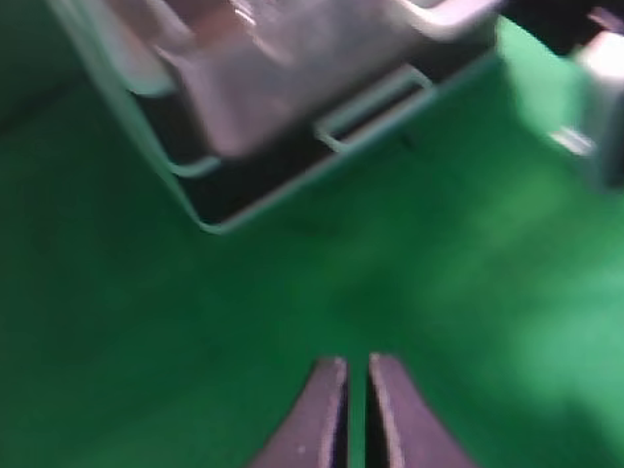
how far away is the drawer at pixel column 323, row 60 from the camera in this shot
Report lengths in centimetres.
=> 46.7 centimetres
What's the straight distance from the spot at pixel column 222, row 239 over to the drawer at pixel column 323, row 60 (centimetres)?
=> 18.4 centimetres
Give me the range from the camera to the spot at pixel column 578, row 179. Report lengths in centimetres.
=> 56.0 centimetres
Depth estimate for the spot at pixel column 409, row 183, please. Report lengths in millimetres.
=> 575 millimetres
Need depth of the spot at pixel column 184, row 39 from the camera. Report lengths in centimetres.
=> 37.5 centimetres
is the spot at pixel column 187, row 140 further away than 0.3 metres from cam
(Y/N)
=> Y
